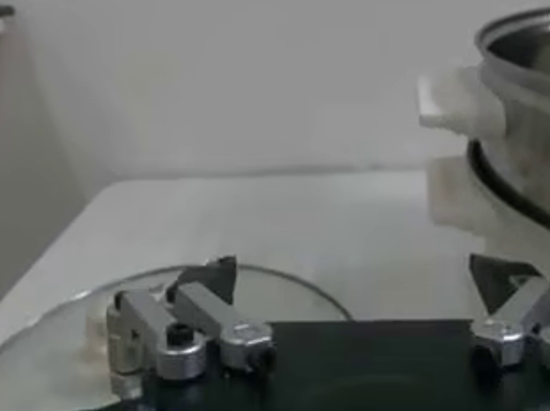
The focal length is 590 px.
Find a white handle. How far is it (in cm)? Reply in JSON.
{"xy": [458, 105], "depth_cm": 31.2}
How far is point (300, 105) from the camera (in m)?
0.693
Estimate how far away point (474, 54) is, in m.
0.660
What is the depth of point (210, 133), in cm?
71.0
